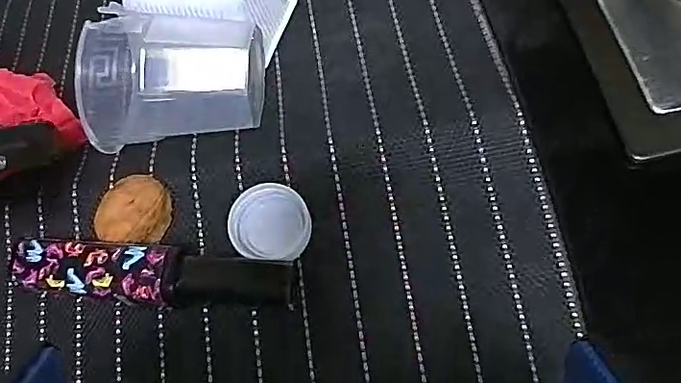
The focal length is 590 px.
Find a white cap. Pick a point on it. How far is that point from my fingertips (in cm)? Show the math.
Where the fingertips would meet: pixel (316, 343), depth ~ 12.9 cm
White cap: pixel (271, 222), depth ~ 22.9 cm
Forward = object depth - fingertip depth = 22.9 - 12.9 = 10.0 cm
Right of the fingertips ~ -1.7 cm
Down from the fingertips ~ -2.0 cm
Total distance = sqrt(forward**2 + right**2 + down**2) = sqrt(10.0**2 + (-1.7)**2 + (-2.0)**2) = 10.3 cm
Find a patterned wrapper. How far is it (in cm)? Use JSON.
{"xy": [91, 270], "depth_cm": 22.3}
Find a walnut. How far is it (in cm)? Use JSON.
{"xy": [132, 208], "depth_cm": 23.8}
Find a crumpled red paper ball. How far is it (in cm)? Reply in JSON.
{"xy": [24, 105], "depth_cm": 25.8}
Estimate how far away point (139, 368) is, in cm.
22.5
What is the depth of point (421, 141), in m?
0.25
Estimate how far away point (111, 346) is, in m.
0.23
